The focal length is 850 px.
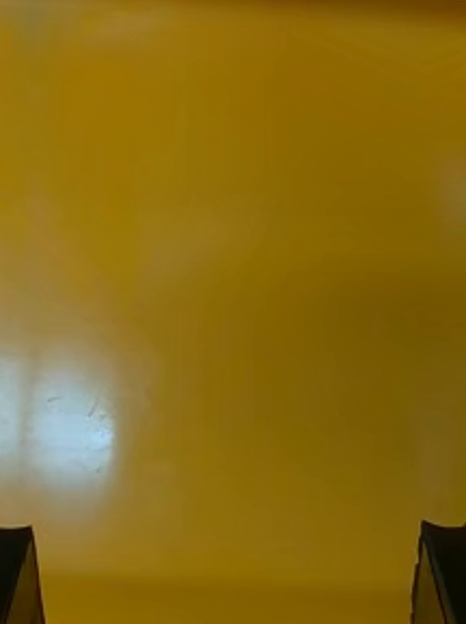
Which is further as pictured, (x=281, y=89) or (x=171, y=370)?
(x=171, y=370)

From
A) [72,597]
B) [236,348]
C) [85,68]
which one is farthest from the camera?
[72,597]

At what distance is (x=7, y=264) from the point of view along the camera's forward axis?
0.273m

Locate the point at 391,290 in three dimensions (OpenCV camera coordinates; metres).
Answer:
(0.052, -0.008, 0.283)

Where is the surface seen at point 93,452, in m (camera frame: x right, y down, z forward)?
(-0.049, 0.048, 0.309)

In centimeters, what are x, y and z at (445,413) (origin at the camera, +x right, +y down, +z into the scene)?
(7.4, 3.4, 30.7)

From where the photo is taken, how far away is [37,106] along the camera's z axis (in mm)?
248

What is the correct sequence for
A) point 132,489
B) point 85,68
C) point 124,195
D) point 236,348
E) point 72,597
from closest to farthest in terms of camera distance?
point 85,68 → point 124,195 → point 236,348 → point 132,489 → point 72,597

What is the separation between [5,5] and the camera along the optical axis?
233 mm

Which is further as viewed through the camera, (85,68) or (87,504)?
(87,504)

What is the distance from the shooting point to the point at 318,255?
0.276m

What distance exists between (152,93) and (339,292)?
9.0 cm

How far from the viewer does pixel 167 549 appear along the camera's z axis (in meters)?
0.331

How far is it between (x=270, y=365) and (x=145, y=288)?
0.051 m

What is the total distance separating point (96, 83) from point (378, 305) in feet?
0.385

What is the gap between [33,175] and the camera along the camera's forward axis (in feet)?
0.849

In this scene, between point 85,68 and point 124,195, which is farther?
point 124,195

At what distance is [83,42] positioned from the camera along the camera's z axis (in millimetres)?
239

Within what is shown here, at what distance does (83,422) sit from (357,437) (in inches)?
3.76

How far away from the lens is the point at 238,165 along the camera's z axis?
25.9 centimetres

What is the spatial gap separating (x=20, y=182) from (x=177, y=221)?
0.165ft

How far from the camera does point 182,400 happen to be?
11.82 inches

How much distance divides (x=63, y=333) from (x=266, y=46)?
0.116 meters
